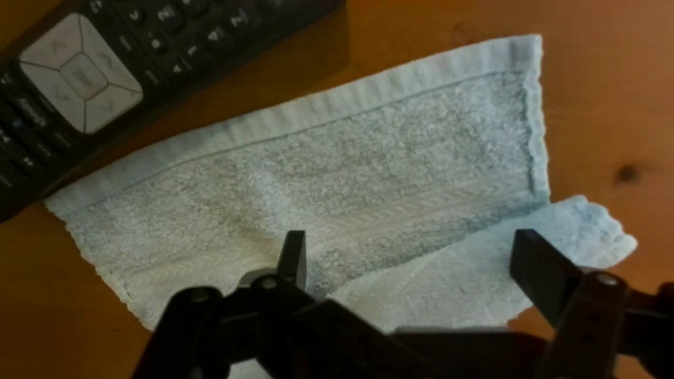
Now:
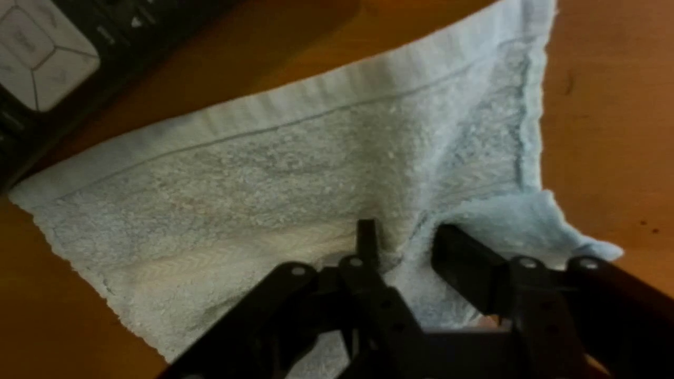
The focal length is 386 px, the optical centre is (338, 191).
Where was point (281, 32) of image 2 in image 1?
[285, 78]
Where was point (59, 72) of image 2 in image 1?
[108, 103]
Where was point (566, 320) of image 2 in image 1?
on the gripper
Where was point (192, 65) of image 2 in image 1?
[210, 100]
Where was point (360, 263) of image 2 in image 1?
on the gripper
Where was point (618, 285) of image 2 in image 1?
on the gripper
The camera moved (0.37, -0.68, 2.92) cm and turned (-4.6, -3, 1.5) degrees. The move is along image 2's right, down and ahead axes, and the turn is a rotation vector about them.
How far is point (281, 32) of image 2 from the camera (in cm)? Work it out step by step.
In image 1: (285, 78)
Lens distortion: small
Without the rotation = (285, 78) rotated by (4.6, 3, -1.5) degrees = (301, 45)
Shift in x = 301 - 281 = 20 px
Pixels from centre = 301 - 338 = -37 px
Depth = (focal length * move right - pixels from centre * move ahead) / shift = (386 * 0.37 - (-37) * 2.92) / 20 = (142.82 - (-108.04)) / 20 = 250.86 / 20 = 12.5 cm
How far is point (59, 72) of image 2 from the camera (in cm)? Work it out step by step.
In image 1: (108, 103)
Lens distortion: small
Without the rotation = (108, 103) rotated by (4.6, 3, -1.5) degrees = (128, 79)
Shift in x = 128 - 59 = 69 px
Pixels from centre = 128 - 338 = -210 px
Depth = (focal length * move right - pixels from centre * move ahead) / shift = (386 * 0.37 - (-210) * 2.92) / 69 = (142.82 - (-613.2)) / 69 = 756.02 / 69 = 11.0 cm
